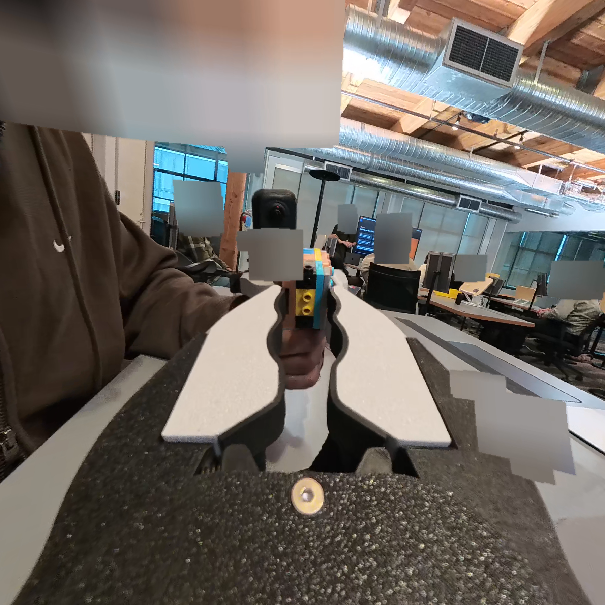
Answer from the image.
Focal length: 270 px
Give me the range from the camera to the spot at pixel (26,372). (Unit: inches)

The camera is 7.6 inches from the spot at pixel (26,372).

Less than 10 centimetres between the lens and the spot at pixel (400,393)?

yes

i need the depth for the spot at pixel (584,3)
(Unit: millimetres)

That's 1992 millimetres.

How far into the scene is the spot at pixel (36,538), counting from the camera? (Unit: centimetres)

It's roughly 14.4 centimetres from the lens.

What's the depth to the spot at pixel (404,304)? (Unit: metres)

About 2.255 metres from the camera.

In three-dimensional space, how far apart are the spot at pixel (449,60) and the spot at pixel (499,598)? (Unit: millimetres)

Straight line: 3117 millimetres.

